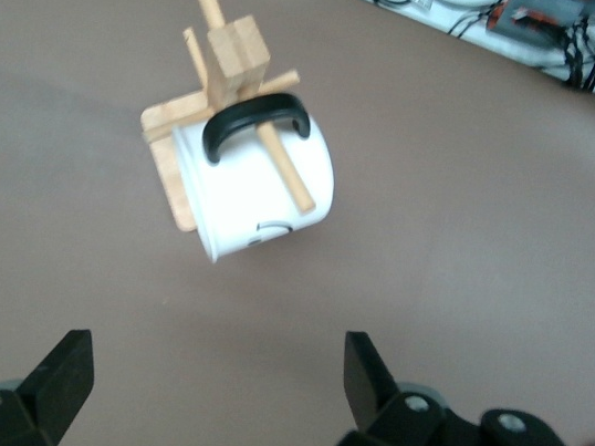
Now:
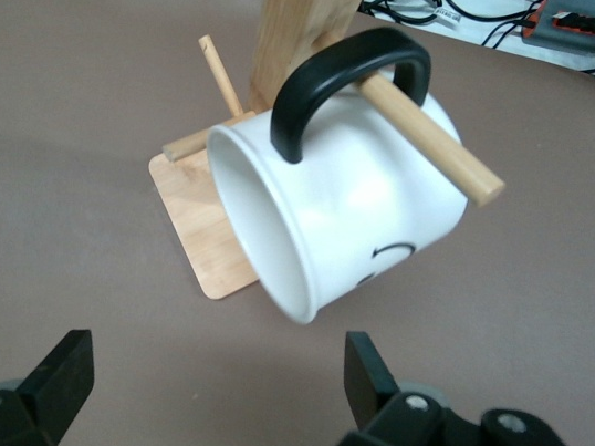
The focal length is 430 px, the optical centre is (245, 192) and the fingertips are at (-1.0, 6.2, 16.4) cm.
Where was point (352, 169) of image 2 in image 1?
[250, 173]
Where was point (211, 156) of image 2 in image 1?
[175, 143]
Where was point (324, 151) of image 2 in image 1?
[236, 157]
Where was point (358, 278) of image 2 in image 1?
[248, 241]
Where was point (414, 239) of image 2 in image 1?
[291, 222]
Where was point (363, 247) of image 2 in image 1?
[251, 223]
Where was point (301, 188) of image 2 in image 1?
[216, 181]
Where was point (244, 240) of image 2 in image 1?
[191, 202]
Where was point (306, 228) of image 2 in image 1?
[213, 209]
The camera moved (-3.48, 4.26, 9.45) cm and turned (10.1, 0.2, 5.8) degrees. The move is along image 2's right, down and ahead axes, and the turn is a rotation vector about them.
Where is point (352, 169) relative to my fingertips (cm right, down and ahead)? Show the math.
Match in image 1: (250, 173)
Lens distortion: small
With the camera's turn undone = (250, 173) rotated by (-10.1, -0.2, -5.8) degrees = (250, 249)
Parallax in x = 250 - 352 = -102 px
Pixels from centre = 250 - 245 = 5 px
Depth = (focal length * move right - pixels from centre * move ahead) / parallax = (430 * (-3.48) - 5 * 9.45) / (-102) = (-1496.4 - 47.25) / (-102) = -1543.65 / (-102) = 15.1 cm
Right of the camera = (x - centre x) * depth / focal length = (352 - 245) * 15.1 / 430 = 3.8 cm
Down from the camera = (y - centre y) * depth / focal length = (169 - 192) * 15.1 / 430 = -0.8 cm
Offset = (right, down, depth) - fingertips = (3.8, -0.8, 15.1) - (-1.0, 6.2, 16.4) = (4.8, -7.0, -1.3) cm
Between the fingers? no
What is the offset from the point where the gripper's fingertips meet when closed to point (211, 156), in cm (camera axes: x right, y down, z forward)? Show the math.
Match in image 1: (175, 143)
Lens distortion: small
With the camera's turn undone = (175, 143) rotated by (-10.1, -0.2, -5.8) degrees = (173, 226)
Parallax in y = 226 - 156 = 70 px
Pixels from centre = 226 - 192 = 34 px
Depth = (focal length * move down - pixels from centre * move ahead) / parallax = (430 * 4.26 - 34 * 9.45) / 70 = (1831.8 - 321.3) / 70 = 1510.5 / 70 = 21.6 cm
Right of the camera = (x - centre x) * depth / focal length = (211 - 245) * 21.6 / 430 = -1.7 cm
Down from the camera = (y - centre y) * depth / focal length = (156 - 192) * 21.6 / 430 = -1.8 cm
Offset = (right, down, depth) - fingertips = (-1.7, -1.8, 21.6) - (-1.0, 6.2, 16.4) = (-0.7, -8.0, 5.2) cm
Between the fingers? no
